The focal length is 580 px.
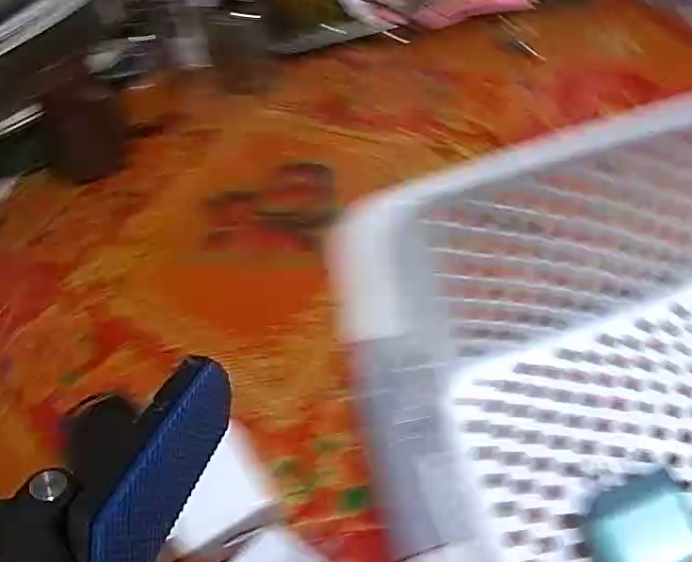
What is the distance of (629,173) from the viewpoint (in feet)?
0.75

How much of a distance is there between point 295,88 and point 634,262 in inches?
16.39

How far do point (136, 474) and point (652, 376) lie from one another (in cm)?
25.2

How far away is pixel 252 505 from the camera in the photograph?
25.5 centimetres

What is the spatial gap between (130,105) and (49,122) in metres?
0.09

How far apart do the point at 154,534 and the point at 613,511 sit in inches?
7.18

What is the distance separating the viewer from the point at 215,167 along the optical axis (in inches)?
20.29

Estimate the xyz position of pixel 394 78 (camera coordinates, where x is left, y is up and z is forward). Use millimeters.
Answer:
(-43, 196, 541)

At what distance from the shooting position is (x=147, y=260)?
17.84 inches

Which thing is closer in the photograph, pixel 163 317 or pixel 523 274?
pixel 523 274

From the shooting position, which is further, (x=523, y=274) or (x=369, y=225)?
(x=523, y=274)

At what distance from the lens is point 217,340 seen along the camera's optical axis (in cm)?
37.6

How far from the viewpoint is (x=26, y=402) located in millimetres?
383

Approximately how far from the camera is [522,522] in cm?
23.3

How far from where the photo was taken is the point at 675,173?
23.4 centimetres

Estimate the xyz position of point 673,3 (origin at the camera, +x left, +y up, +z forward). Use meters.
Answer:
(-0.364, 0.312, 0.525)

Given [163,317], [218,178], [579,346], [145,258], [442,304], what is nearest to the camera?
[442,304]

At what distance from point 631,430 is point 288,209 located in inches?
11.68

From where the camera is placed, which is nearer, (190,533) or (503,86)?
(190,533)

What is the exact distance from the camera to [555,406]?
10.44 inches

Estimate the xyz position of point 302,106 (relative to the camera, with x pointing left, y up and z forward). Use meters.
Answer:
(0.045, 0.167, 0.547)

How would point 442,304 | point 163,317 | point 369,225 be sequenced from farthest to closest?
point 163,317
point 442,304
point 369,225

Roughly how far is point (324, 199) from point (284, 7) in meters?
0.32
